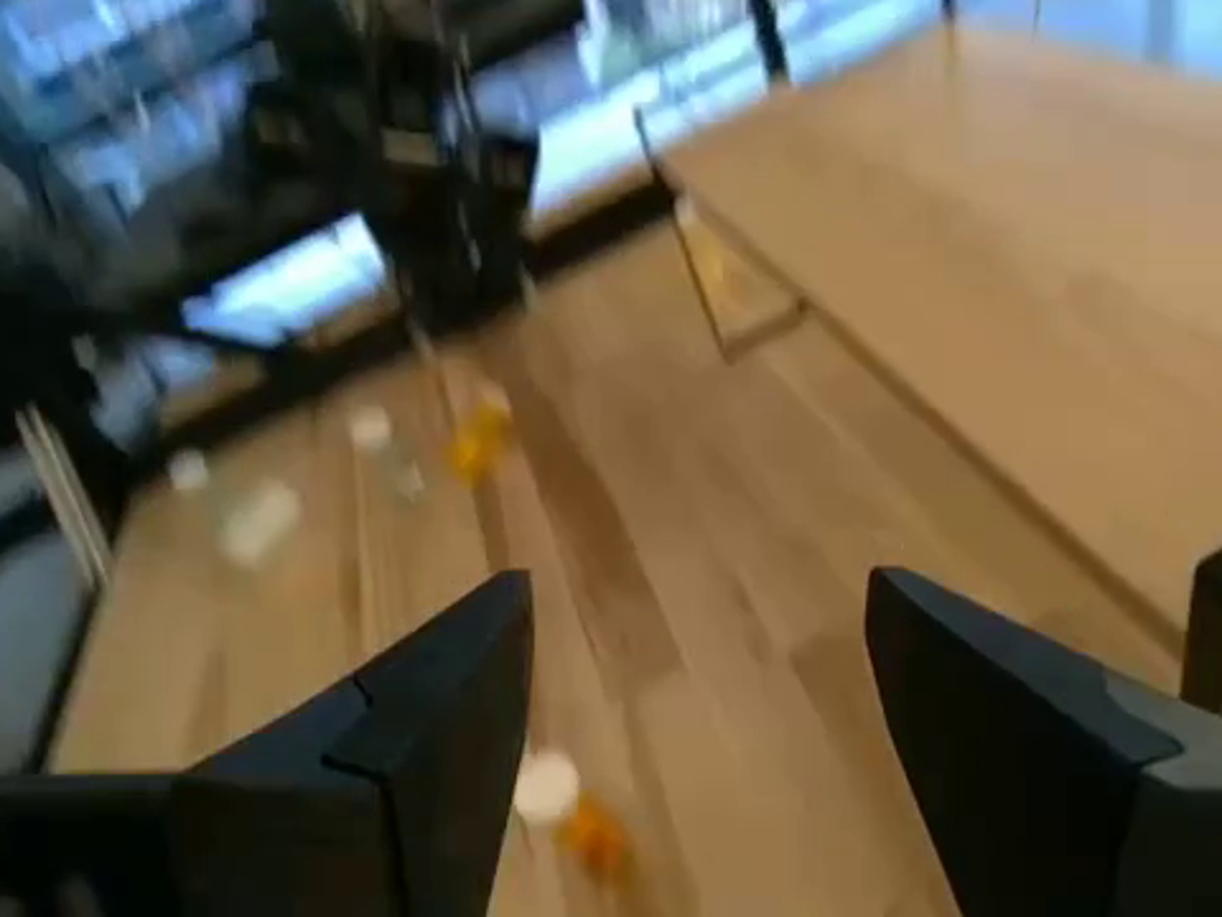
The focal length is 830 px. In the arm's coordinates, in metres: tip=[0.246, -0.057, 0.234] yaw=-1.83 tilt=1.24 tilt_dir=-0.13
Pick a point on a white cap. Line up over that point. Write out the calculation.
White cap: pixel (548, 778)
Where the gripper would land: below the picture
Error right in the picture ≈ -0.117 m
Error up in the picture ≈ 0.092 m
Picture right, in the arm's axes = (cos(yaw), sin(yaw)) = (cos(-1.83), sin(-1.83)) = (-0.256, -0.967)
Picture up, in the arm's axes = (-sin(yaw), cos(yaw)) = (0.967, -0.256)
Move = error right × picture right + error up × picture up = -0.117 × (-0.256, -0.967) + 0.092 × (0.967, -0.256) = (0.119, 0.090) m
New position = tip + move = (0.246, -0.057) + (0.119, 0.090) = (0.365, 0.033) m
Distance to move = √(0.119² + 0.090²) = 0.149 m
Lined up already (within 0.02 m)? 0.149 ≥ 0.02, so no
